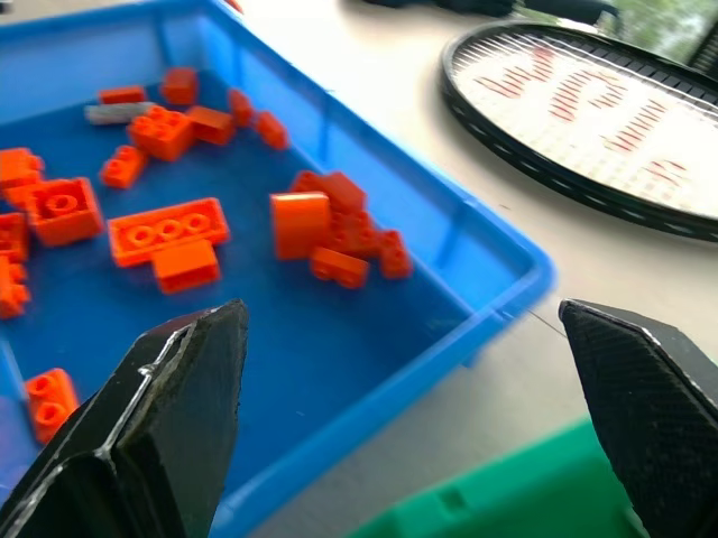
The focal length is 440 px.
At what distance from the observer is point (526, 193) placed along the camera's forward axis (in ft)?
1.090

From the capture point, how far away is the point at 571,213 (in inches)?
12.73

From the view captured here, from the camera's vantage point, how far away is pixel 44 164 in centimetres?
28.8

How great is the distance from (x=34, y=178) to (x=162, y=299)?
12.2 centimetres

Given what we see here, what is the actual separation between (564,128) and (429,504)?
1.170 feet

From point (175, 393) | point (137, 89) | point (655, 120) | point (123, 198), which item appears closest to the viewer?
point (175, 393)

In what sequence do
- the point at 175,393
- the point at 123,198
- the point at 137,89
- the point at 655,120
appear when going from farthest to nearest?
the point at 655,120 → the point at 137,89 → the point at 123,198 → the point at 175,393

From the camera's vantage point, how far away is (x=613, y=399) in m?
0.080

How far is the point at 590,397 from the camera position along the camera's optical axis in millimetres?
89

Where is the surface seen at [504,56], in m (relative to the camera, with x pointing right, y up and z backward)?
(0.157, 0.221, -0.452)

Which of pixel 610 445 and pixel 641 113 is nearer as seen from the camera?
pixel 610 445

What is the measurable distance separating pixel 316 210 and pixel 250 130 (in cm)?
12.6

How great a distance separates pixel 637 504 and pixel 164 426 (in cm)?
7.7

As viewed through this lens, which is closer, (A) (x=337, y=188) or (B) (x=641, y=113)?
(A) (x=337, y=188)

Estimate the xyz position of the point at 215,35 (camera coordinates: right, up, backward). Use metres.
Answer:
(-0.109, 0.188, -0.349)

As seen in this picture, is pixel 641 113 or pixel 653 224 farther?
pixel 641 113

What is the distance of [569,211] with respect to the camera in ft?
1.063

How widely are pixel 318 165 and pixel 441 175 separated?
10.7cm

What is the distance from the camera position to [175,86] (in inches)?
13.27

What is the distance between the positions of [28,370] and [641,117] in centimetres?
50.4

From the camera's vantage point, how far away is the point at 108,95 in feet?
1.073

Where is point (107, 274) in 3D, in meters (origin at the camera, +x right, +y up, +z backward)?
(-0.135, -0.003, -0.240)

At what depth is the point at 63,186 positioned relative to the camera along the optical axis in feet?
0.813
